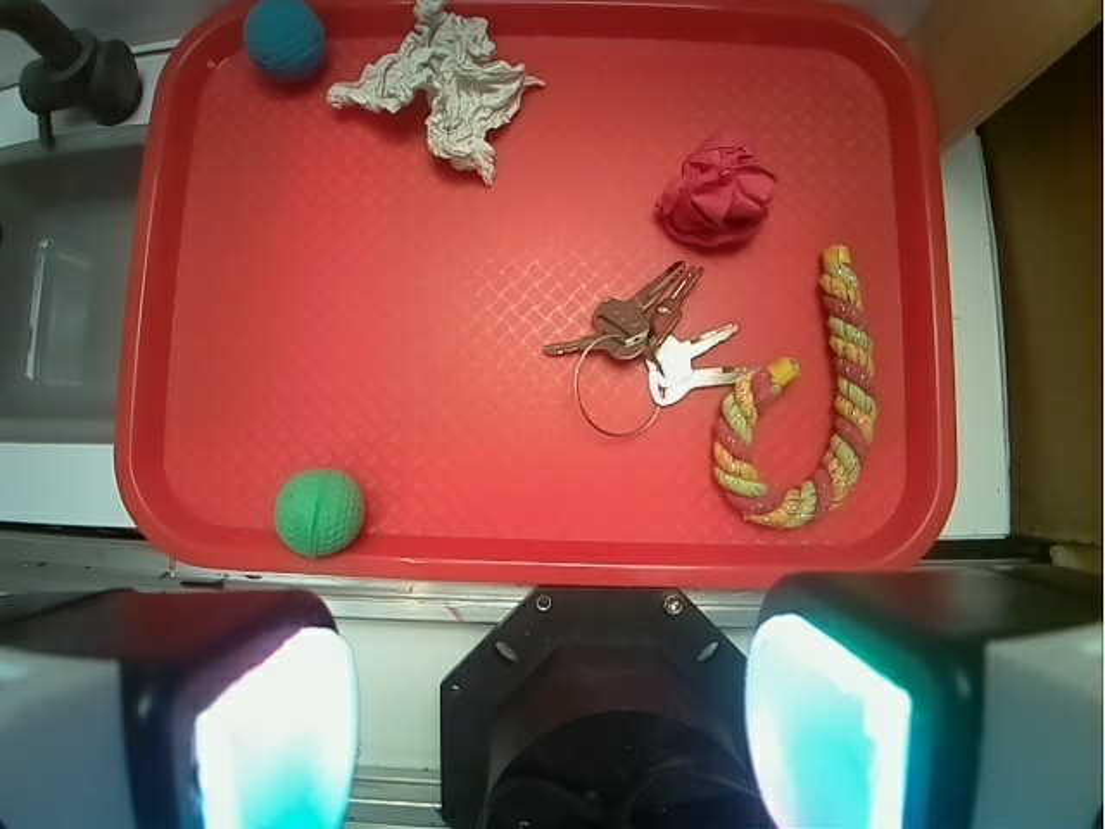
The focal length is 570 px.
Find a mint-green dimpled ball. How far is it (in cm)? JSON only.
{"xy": [320, 512], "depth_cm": 23.8}
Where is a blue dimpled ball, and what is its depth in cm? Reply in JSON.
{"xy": [285, 37], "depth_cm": 26.3}
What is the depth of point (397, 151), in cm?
28.1
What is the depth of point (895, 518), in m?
0.261
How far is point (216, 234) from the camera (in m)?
0.279
